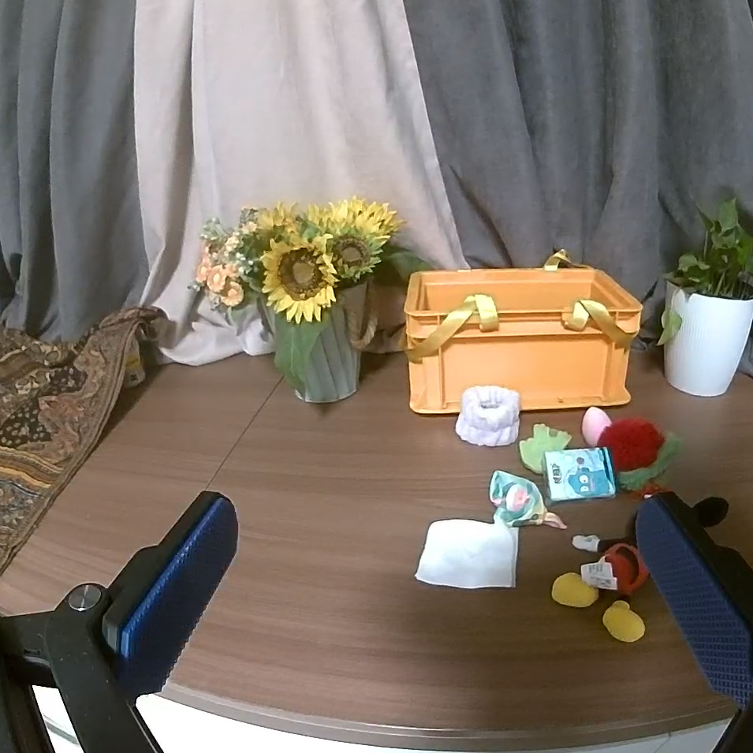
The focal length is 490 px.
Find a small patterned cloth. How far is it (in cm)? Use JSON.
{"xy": [517, 500], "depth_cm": 41.3}
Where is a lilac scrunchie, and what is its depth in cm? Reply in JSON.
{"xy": [487, 417], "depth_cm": 52.5}
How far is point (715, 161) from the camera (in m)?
0.58
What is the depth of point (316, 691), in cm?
27.7
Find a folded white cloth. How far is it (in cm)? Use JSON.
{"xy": [467, 554], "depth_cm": 39.8}
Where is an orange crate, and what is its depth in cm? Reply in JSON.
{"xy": [522, 364], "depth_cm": 58.7}
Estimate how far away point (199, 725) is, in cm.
26.2
